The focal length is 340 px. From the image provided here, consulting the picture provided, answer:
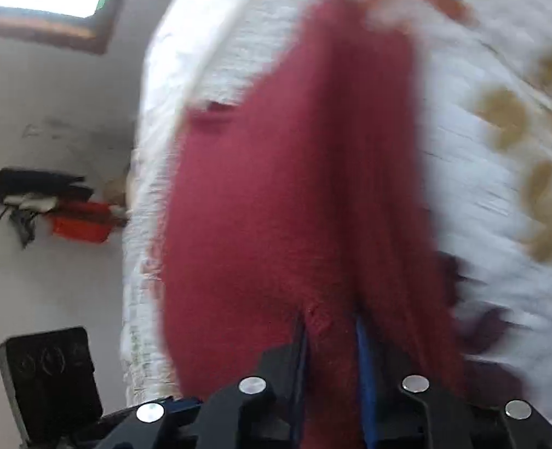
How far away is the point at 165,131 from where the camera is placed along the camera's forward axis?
665mm

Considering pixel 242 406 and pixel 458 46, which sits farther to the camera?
pixel 458 46

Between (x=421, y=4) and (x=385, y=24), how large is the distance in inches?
1.09

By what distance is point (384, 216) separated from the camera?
0.445 feet

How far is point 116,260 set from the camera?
2.38 meters

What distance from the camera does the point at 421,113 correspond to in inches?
5.69

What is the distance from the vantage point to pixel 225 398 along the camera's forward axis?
0.08 metres

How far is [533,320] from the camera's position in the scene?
0.290ft

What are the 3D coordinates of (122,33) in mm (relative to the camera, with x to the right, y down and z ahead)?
(-1095, -1272, 1850)

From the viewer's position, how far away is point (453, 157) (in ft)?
0.42

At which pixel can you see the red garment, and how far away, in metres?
[289, 217], 0.145 metres

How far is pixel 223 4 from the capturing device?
512 millimetres

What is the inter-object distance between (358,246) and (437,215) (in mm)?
36

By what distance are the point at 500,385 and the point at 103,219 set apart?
8.274ft

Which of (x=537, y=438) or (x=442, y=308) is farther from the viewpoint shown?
(x=442, y=308)

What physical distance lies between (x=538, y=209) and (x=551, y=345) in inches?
1.97

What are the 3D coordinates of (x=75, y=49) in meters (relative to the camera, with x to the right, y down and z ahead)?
(-1.479, -1.224, 1.845)
